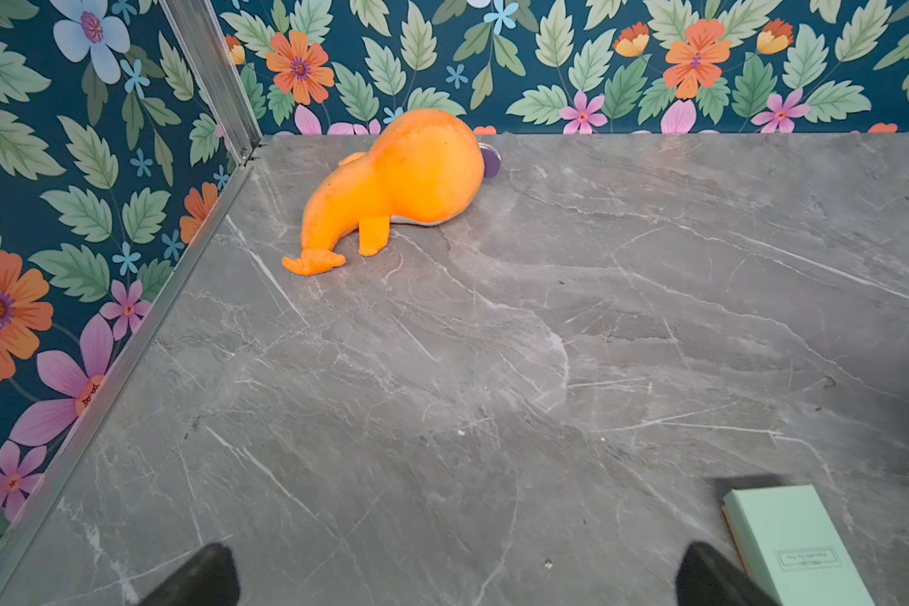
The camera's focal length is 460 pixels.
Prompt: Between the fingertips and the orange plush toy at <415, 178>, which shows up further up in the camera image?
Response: the orange plush toy at <415, 178>

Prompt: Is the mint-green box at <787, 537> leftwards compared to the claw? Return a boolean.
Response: false

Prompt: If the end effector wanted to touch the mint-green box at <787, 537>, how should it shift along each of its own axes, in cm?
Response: right 19.1 centimetres; down 14.9 centimetres; forward 12.2 centimetres

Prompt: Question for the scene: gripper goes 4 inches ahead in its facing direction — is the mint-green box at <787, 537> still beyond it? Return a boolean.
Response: true

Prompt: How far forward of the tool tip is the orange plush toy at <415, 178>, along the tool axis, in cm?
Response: 38.5 centimetres

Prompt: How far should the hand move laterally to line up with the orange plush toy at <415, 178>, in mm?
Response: left 47 millimetres

